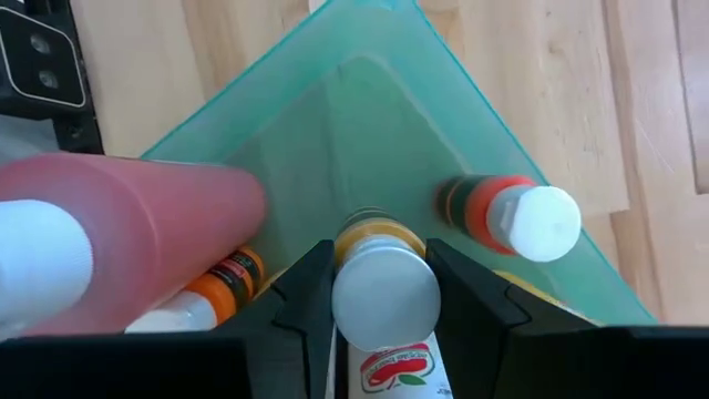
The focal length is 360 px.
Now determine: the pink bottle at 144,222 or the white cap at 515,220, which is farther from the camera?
My answer is the white cap.
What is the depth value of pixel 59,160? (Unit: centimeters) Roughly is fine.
That's 9 centimeters.
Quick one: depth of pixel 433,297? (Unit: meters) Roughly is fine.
0.09 meters from the camera.
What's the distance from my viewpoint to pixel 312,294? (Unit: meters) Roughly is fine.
0.07 meters, roughly.
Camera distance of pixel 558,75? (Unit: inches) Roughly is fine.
I'd estimate 9 inches.
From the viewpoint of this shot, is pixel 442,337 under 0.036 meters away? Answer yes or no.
No.
